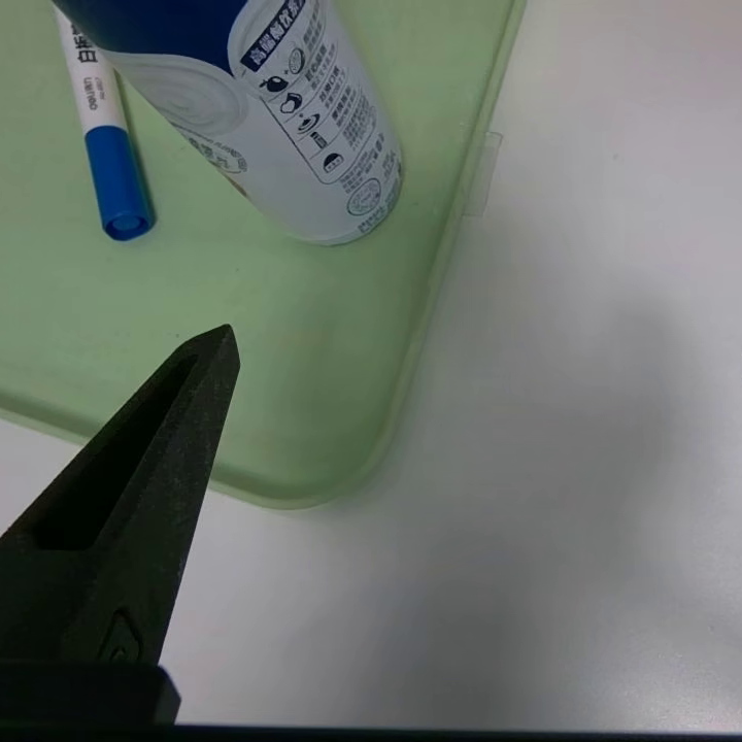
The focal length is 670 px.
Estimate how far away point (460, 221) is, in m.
0.221
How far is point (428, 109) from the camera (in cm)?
22.9
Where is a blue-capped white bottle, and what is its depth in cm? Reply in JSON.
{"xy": [245, 65], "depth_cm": 13.5}
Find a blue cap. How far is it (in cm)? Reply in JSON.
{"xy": [117, 178], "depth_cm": 23.2}
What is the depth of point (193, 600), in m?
0.214
